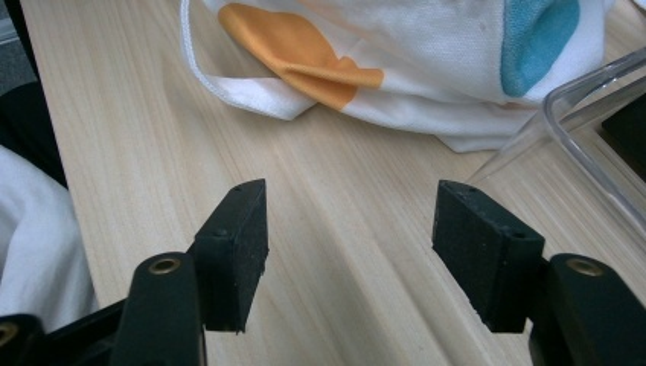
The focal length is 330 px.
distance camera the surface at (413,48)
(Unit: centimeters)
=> About 13.1 centimeters.
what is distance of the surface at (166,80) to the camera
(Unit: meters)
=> The surface at (166,80) sits about 0.191 meters away.
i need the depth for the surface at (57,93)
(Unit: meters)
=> The surface at (57,93) sits about 0.186 meters away.
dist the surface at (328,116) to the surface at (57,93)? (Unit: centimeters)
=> Around 15.4 centimeters.
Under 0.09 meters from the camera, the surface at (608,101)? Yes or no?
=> No.
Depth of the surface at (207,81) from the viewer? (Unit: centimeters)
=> It's roughly 15.0 centimeters from the lens.
